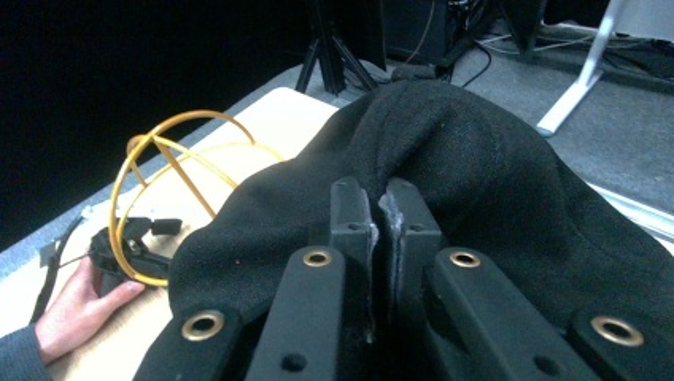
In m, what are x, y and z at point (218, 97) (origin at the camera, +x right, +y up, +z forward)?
(-0.525, 0.413, 1.539)

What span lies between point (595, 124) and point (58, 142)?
1955 mm

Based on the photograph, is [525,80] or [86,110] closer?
[86,110]

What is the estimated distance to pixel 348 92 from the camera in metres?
1.777

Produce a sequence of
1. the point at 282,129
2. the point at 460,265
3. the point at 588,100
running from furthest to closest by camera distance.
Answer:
the point at 588,100
the point at 282,129
the point at 460,265

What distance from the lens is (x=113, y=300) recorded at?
421 millimetres

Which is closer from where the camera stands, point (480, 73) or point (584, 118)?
point (584, 118)

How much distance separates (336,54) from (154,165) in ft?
3.120

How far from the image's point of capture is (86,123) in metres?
1.189

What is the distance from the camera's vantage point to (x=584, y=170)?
1.206 metres

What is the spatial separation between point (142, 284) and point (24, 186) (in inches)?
42.21

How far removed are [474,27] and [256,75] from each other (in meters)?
1.133

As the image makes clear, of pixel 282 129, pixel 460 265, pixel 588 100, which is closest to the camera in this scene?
pixel 460 265

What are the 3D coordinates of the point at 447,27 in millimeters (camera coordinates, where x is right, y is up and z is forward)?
(493, 722, 1527)

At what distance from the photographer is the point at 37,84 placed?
1.041m

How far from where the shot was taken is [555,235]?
0.120 m

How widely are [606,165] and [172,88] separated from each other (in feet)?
5.355

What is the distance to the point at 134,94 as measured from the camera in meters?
1.262

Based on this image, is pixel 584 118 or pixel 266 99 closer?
pixel 266 99

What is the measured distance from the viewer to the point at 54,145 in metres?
1.151

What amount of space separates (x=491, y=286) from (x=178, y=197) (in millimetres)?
592

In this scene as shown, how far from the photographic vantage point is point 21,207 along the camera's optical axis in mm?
1166

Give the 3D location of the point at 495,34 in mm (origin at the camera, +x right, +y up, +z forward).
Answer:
(883, 869, 1909)
